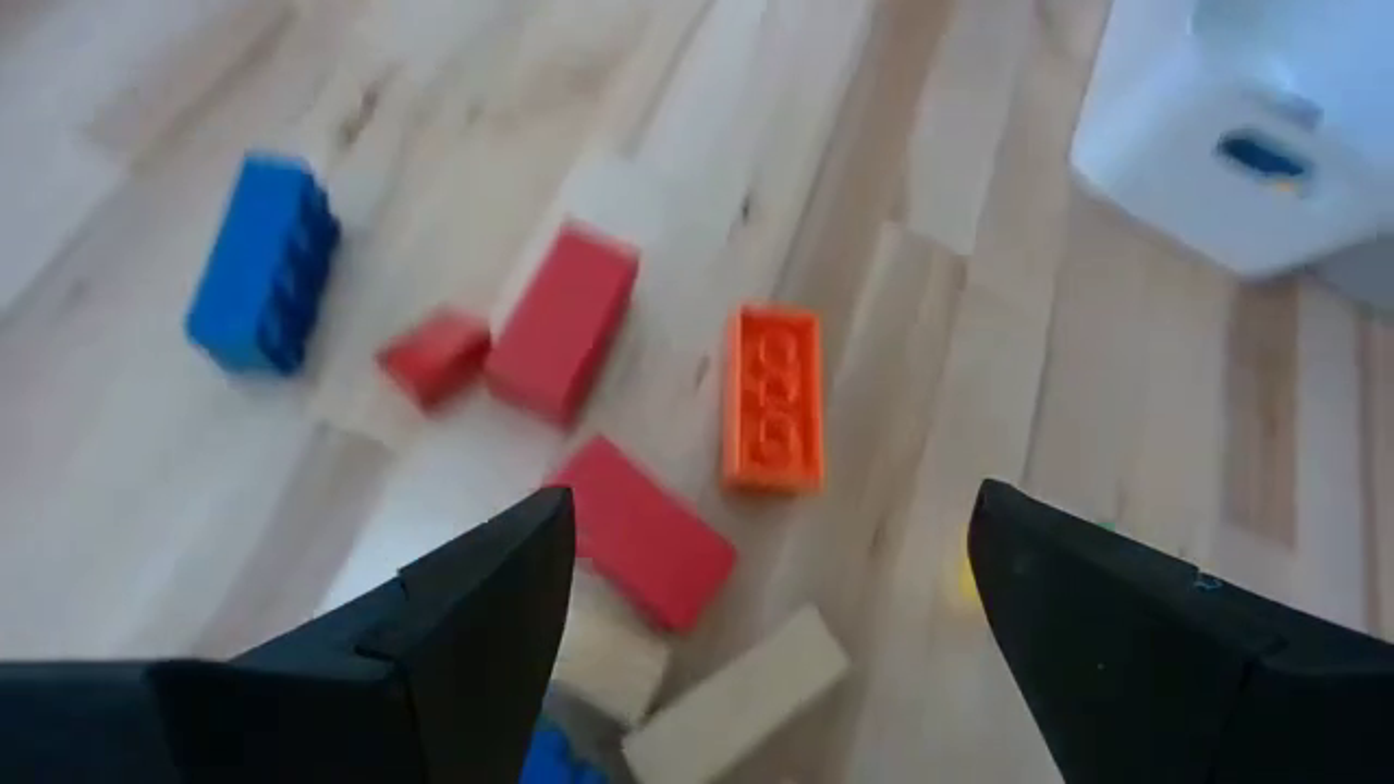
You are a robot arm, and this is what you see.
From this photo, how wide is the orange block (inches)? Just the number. 1.4
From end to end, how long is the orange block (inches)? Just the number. 2.7
